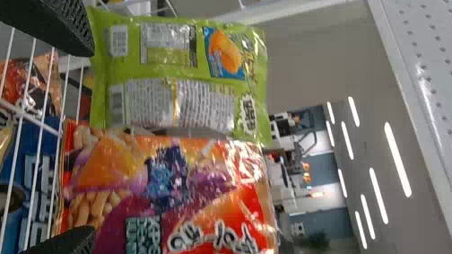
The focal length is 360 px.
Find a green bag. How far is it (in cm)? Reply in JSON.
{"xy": [180, 74], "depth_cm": 39.8}
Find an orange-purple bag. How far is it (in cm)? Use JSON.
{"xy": [177, 214], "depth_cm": 32.4}
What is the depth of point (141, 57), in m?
0.398
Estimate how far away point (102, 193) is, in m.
0.325
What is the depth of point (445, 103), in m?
0.369
